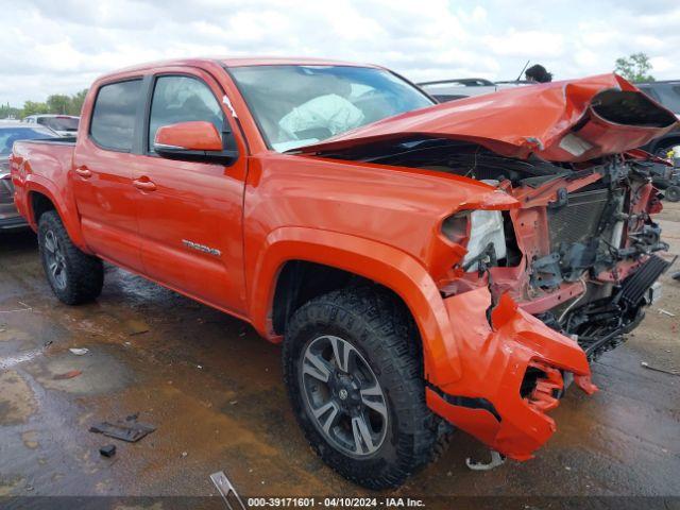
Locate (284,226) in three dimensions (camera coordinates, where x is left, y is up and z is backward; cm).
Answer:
(25, 13, -250)

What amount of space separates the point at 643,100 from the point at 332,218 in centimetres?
134

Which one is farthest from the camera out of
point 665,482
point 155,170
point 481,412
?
point 155,170

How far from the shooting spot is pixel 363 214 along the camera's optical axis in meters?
2.21

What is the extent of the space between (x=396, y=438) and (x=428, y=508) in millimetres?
419

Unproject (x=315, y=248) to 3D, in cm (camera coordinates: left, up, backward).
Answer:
(10, 3, -236)

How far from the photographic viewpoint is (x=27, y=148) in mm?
5031

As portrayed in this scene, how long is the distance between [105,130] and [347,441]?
2.93 m

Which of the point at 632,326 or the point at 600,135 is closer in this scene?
the point at 600,135

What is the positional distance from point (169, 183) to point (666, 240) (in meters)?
6.22

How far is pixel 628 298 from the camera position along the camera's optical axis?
2.83 meters

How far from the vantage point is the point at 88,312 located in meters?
4.81

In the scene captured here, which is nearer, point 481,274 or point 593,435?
point 481,274

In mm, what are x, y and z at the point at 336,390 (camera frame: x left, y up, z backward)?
(17, -607, -2518)

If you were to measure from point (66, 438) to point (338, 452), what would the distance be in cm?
148

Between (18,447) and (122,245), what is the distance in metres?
1.43

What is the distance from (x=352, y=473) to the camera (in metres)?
2.48

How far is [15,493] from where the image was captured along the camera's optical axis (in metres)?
2.52

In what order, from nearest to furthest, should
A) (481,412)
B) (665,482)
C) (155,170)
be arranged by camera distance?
1. (481,412)
2. (665,482)
3. (155,170)

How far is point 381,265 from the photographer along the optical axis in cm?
211

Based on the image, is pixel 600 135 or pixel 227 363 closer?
pixel 600 135

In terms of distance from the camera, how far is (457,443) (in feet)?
9.33

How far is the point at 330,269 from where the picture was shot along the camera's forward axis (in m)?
2.68
